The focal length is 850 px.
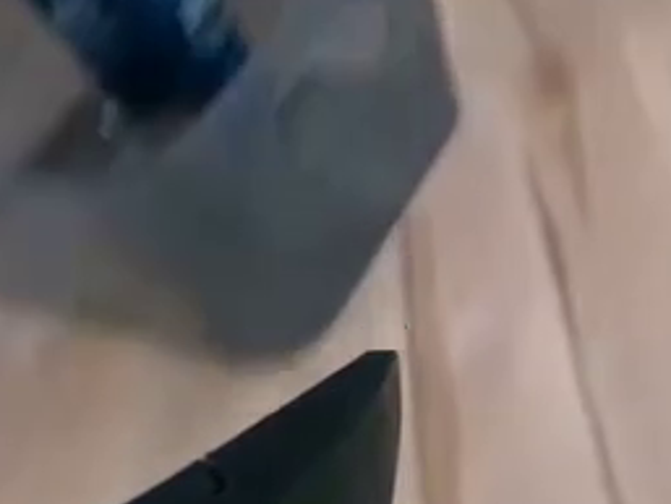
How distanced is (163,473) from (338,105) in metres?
0.108

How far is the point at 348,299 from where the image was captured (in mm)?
253

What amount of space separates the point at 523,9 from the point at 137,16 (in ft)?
0.451

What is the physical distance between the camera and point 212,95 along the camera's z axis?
1.025 feet

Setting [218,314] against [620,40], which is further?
[620,40]

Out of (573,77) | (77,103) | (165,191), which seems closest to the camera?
(165,191)

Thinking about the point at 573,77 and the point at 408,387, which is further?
the point at 573,77

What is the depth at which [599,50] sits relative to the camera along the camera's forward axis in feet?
0.937

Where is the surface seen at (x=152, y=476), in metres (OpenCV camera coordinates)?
(-0.046, 0.059, 0.241)

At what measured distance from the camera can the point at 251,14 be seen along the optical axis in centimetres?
32.8

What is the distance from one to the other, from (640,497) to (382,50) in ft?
0.446

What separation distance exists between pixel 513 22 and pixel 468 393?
16.2 centimetres

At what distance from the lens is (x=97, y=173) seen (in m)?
0.344

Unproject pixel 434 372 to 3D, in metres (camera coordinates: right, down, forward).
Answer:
(0.027, 0.032, 0.225)

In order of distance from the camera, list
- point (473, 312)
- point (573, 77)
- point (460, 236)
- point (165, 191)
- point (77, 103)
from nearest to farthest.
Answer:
point (165, 191)
point (473, 312)
point (460, 236)
point (573, 77)
point (77, 103)

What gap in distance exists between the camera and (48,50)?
372 millimetres

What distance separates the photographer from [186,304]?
0.737 ft

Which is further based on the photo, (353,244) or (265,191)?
(353,244)

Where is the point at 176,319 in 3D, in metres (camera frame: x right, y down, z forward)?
(-0.041, 0.018, 0.242)

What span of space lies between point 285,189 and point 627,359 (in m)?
0.095

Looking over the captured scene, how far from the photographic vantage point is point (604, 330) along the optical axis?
0.692ft

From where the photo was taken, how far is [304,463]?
0.077 m
